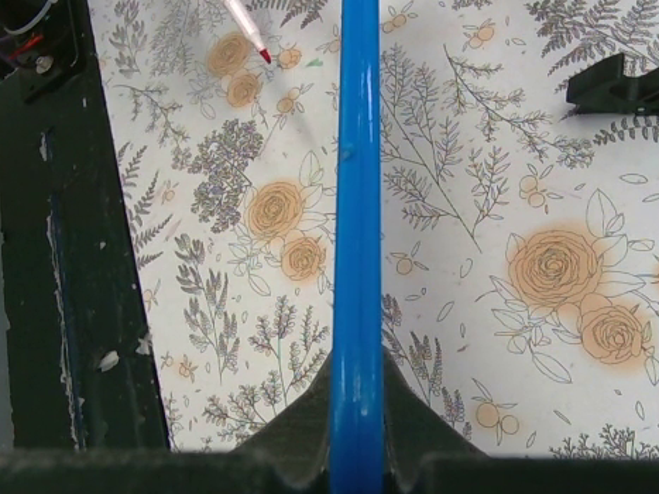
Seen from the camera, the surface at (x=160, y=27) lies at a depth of 477 mm.
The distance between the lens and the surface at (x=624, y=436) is 220 mm.
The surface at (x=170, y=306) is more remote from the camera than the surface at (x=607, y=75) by 109 mm.
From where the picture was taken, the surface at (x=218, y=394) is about 318 mm away.
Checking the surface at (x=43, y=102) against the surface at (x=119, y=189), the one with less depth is the surface at (x=119, y=189).
